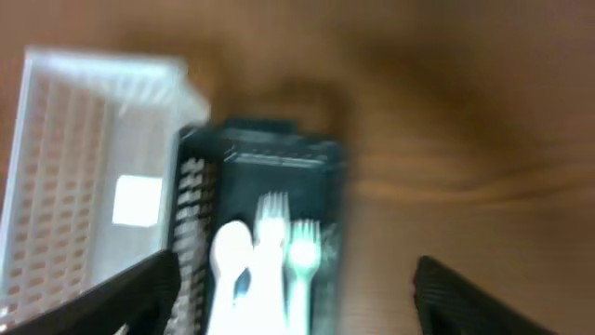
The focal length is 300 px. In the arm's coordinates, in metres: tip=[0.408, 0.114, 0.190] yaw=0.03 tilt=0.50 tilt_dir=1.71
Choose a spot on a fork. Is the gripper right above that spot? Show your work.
Fork: pixel (304, 250)
Where the gripper would land: (307, 217)
Gap right in the image ≈ -0.003 m
Gap up in the image ≈ -0.029 m
Image right, in the arm's axes = (cos(yaw), sin(yaw)) = (cos(0.03), sin(0.03)) = (1.000, 0.030)
Image up, in the arm's axes = (-sin(yaw), cos(yaw)) = (-0.030, 1.000)
Move = gap right × image right + gap up × image up = -0.003 × (1.000, 0.030) + (-0.029) × (-0.030, 1.000) = (-0.002, -0.029) m
New position = tip + move = (0.408, 0.114) + (-0.002, -0.029) = (0.406, 0.085) m
Distance to move = √((-0.002)² + (-0.029)²) = 0.029 m
Lined up (within 0.02 m)? 0.029 ≥ 0.02, so no
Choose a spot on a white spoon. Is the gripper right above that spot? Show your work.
White spoon: pixel (232, 241)
Where the gripper would land: (307, 217)
Gap right in the image ≈ -0.070 m
Gap up in the image ≈ -0.022 m
Image right, in the arm's axes = (cos(yaw), sin(yaw)) = (cos(0.03), sin(0.03)) = (1.000, 0.030)
Image up, in the arm's axes = (-sin(yaw), cos(yaw)) = (-0.030, 1.000)
Move = gap right × image right + gap up × image up = -0.070 × (1.000, 0.030) + (-0.022) × (-0.030, 1.000) = (-0.069, -0.024) m
New position = tip + move = (0.408, 0.114) + (-0.069, -0.024) = (0.339, 0.090) m
Distance to move = √((-0.069)² + (-0.024)²) = 0.073 m
Lined up (within 0.02 m)? 0.073 ≥ 0.02, so no
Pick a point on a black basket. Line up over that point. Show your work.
Black basket: pixel (246, 158)
Where the gripper would land: (307, 217)
Gap right in the image ≈ -0.058 m
Gap up in the image ≈ 0.056 m
Image right, in the arm's axes = (cos(yaw), sin(yaw)) = (cos(0.03), sin(0.03)) = (1.000, 0.030)
Image up, in the arm's axes = (-sin(yaw), cos(yaw)) = (-0.030, 1.000)
Move = gap right × image right + gap up × image up = -0.058 × (1.000, 0.030) + 0.056 × (-0.030, 1.000) = (-0.060, 0.054) m
New position = tip + move = (0.408, 0.114) + (-0.060, 0.054) = (0.348, 0.168) m
Distance to move = √((-0.060)² + 0.054²) = 0.081 m
Lined up already (within 0.02 m)? 0.081 ≥ 0.02, so no
